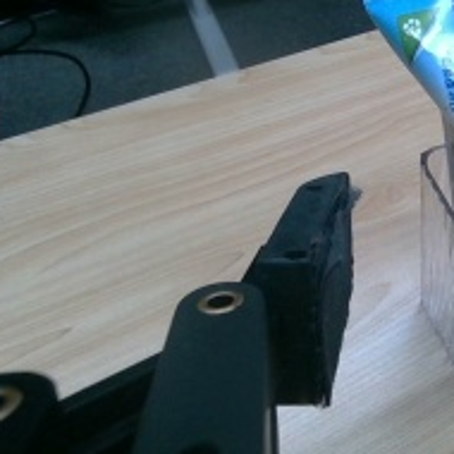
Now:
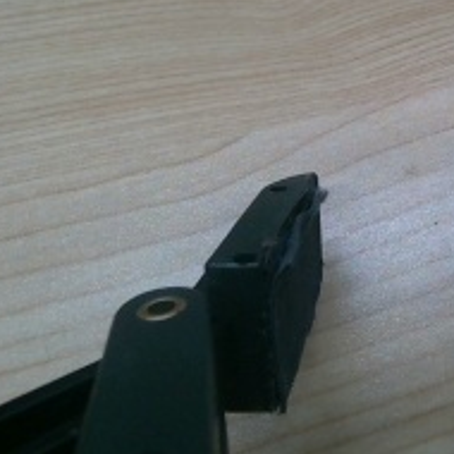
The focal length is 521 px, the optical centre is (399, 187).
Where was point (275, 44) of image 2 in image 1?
out of view
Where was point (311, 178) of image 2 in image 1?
on the gripper
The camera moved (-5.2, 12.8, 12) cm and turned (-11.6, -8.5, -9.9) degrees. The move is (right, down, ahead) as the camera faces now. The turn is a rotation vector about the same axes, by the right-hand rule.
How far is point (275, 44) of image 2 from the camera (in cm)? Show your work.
Same point in image 1: out of view, so can't triangulate
Estimated depth ≈ 13.9 cm
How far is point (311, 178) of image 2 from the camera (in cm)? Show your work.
Same point in image 1: it moves with the camera, so can't triangulate
Estimated depth ≈ 9.3 cm
